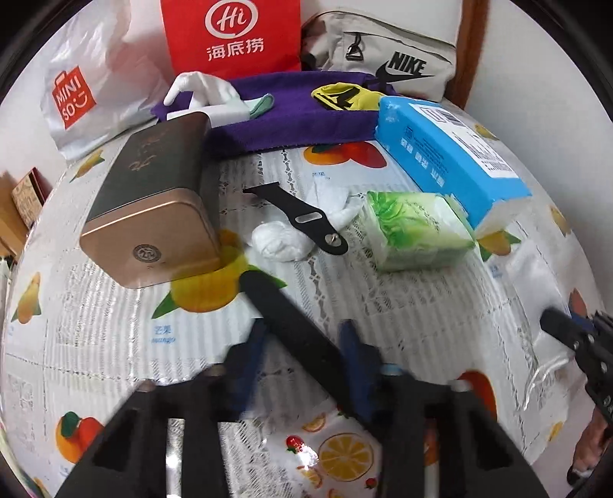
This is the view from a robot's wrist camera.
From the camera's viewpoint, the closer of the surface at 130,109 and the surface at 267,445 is the surface at 267,445.
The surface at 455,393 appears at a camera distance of 6.1 cm.
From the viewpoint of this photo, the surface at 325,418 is 10.2 cm away.
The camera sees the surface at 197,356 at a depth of 11.6 cm.
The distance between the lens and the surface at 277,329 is 12.1 cm.
